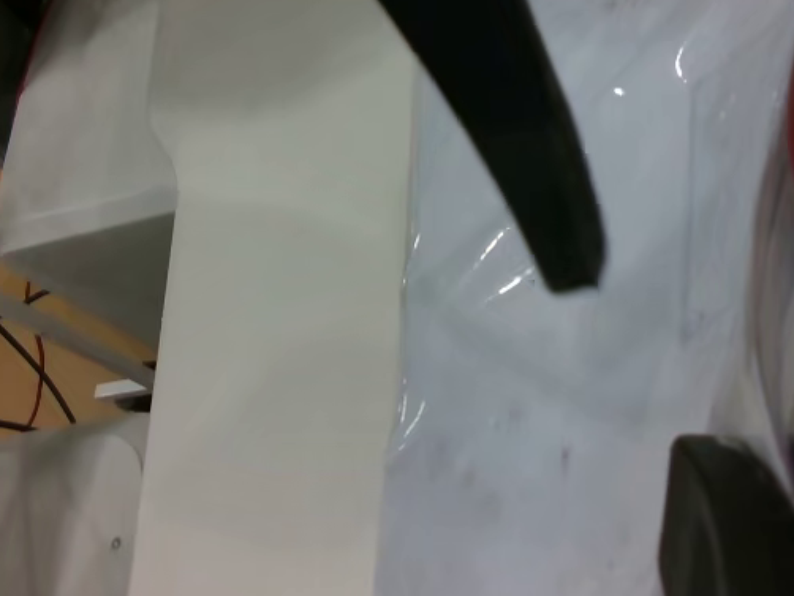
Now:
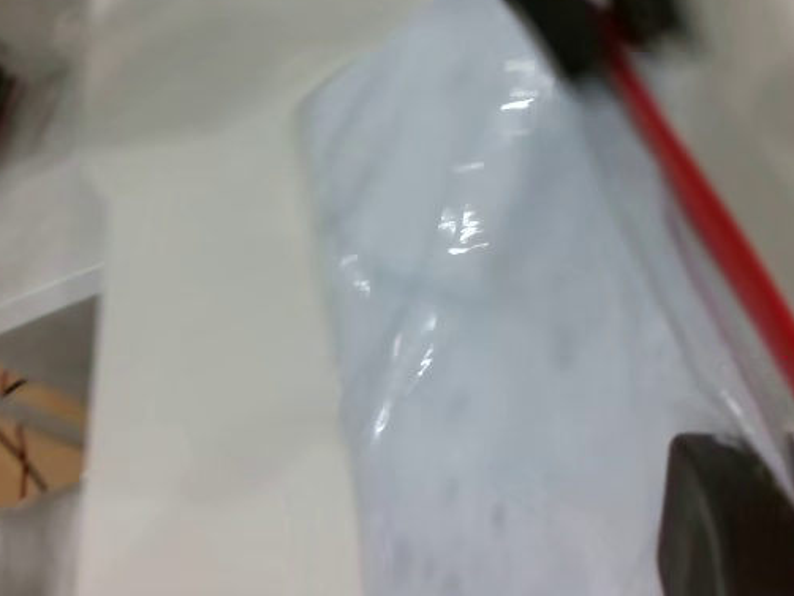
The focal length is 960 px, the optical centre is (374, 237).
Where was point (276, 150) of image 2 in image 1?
[388, 147]
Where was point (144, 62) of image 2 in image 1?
[237, 15]
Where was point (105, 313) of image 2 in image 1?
[176, 305]
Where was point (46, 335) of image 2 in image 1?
[77, 254]
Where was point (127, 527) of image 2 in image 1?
[190, 563]
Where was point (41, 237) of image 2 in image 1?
[80, 151]
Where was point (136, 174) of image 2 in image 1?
[221, 147]
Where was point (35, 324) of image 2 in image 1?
[67, 242]
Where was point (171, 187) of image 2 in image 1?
[261, 170]
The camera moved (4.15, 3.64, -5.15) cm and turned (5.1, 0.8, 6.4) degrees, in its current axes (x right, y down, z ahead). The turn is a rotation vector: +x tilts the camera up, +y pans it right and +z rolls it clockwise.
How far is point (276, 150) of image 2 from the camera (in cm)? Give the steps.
Match in image 1: (388, 147)
Lens distortion: small
Without the rotation = (388, 147) rotated by (-5.1, -0.8, -6.4) degrees = (369, 232)
Shift in x = 369 - 276 = 93 px
Pixels from centre = 369 - 374 = -5 px
Depth = (focal length * move right - pixels from centre * move ahead) / shift = (960 * 4.15 - (-5) * (-5.15)) / 93 = (3984 - 25.75) / 93 = 3958.25 / 93 = 42.6 cm
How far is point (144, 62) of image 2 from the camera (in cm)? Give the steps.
Match in image 1: (237, 15)
Lens distortion: small
Without the rotation = (237, 15) rotated by (-5.1, -0.8, -6.4) degrees = (207, 120)
Shift in x = 207 - 144 = 63 px
Pixels from centre = 207 - 374 = -167 px
Depth = (focal length * move right - pixels from centre * move ahead) / shift = (960 * 4.15 - (-167) * (-5.15)) / 63 = (3984 - 860.05) / 63 = 3123.95 / 63 = 49.6 cm
